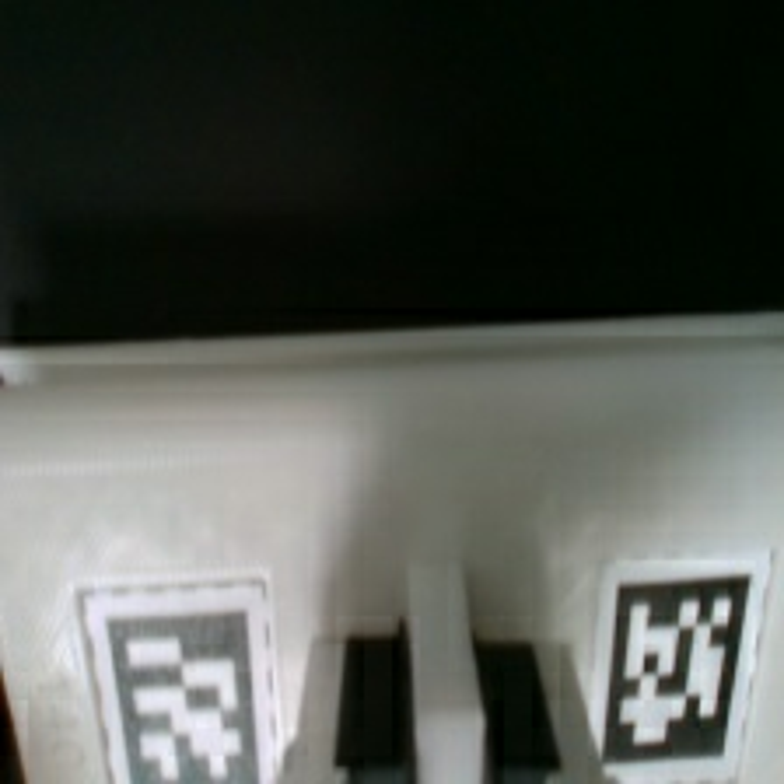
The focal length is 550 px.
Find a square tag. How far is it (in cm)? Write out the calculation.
Pixel: (183, 673)
Edge pixels: (97, 688), (275, 679)
Span in pixels = √((275 − 97)² + (688 − 679)²) = 178 px
Physical span ≈ 2.6 cm
Distance from the camera = focal length × physical span ÷ span in pixels = 550 × 2.6 ÷ 178 = 8.0 cm
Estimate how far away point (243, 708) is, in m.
0.082
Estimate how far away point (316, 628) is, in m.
0.079
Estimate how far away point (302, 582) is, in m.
0.078
